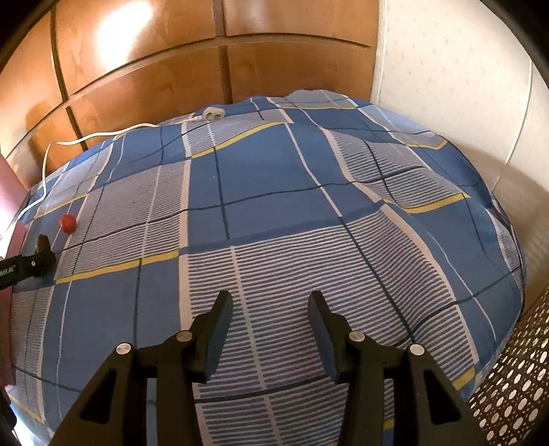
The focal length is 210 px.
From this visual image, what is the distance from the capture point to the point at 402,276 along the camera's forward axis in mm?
122

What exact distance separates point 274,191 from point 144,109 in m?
0.397

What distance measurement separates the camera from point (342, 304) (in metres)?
0.122

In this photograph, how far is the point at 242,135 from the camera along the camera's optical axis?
0.773 ft

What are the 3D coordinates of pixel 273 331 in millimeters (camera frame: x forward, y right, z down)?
(113, 2, 53)

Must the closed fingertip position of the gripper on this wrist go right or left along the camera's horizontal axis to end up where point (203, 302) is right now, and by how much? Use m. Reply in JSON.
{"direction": "left", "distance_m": 0.043}

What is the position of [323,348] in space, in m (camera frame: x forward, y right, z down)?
(0.077, 0.022, 0.045)

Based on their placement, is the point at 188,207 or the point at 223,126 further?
the point at 223,126

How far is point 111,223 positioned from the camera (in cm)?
18.0

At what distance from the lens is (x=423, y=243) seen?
0.121 m

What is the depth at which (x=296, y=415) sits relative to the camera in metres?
0.079

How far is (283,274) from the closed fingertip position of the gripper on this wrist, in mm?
18

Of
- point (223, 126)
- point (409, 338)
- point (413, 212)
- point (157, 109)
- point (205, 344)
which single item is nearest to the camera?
point (205, 344)

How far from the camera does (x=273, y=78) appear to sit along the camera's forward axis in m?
0.372

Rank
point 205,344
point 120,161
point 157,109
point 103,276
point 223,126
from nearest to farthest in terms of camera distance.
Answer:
point 205,344, point 103,276, point 223,126, point 120,161, point 157,109

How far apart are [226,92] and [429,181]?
425mm

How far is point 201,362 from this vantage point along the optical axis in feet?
0.209

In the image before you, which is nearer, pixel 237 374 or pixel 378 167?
pixel 237 374

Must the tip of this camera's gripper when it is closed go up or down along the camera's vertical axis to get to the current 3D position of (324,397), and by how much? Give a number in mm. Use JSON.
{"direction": "down", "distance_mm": 46}

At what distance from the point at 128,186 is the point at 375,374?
0.963ft

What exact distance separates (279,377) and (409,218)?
15.3 centimetres

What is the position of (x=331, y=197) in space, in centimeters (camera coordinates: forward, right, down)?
(18.6, 5.7, -3.9)

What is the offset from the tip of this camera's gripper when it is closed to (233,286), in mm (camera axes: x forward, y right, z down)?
(4, -25, -6)

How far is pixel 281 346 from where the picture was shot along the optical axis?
0.350ft

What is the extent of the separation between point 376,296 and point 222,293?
0.319 ft

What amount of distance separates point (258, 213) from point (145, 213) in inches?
4.51

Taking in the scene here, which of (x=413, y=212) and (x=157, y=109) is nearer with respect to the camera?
(x=413, y=212)
